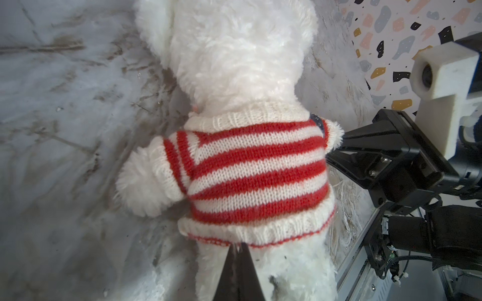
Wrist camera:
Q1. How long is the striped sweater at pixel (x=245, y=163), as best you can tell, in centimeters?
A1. It measures roughly 10 centimetres.

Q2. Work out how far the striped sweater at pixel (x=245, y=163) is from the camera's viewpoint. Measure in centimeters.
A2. It's about 9 centimetres away.

